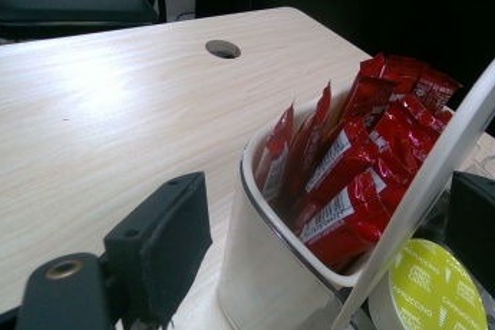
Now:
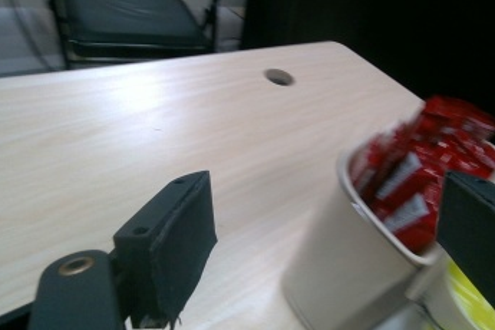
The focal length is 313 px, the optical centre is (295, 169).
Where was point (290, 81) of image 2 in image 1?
[236, 52]
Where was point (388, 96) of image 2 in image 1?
[348, 64]
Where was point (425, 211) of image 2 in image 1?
[351, 210]
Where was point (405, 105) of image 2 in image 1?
hidden
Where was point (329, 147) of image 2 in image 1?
hidden
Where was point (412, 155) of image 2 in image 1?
[343, 134]
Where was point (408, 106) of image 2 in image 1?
hidden
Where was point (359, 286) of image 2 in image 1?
[284, 306]
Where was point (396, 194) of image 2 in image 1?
[326, 185]
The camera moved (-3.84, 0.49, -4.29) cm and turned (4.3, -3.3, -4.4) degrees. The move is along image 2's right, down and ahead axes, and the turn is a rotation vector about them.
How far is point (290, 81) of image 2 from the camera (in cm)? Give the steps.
Same point in image 1: (236, 52)
Lens distortion: small
Corrected for the turn = (236, 52) rotated by (-4.3, 3.3, 4.4) degrees = (264, 76)
Disparity in x = 264 - 290 = -26 px
Pixels from centre = 264 - 295 = -31 px
Depth = (focal length · move right - pixels from centre · move ahead) / disparity = (313 · (-3.84) - (-31) · (-4.29)) / (-26) = (-1201.92 - 132.99) / (-26) = -1334.91 / (-26) = 51.3 cm
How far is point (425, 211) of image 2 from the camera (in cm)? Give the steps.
Same point in image 1: (351, 210)
Lens distortion: small
Corrected for the turn = (351, 210) rotated by (-4.3, 3.3, 4.4) degrees = (366, 240)
Disparity in x = 366 - 425 = -59 px
Pixels from centre = 366 - 295 = 71 px
Depth = (focal length · move right - pixels from centre · move ahead) / disparity = (313 · (-3.84) - 71 · (-4.29)) / (-59) = (-1201.92 - (-304.59)) / (-59) = -897.33 / (-59) = 15.2 cm
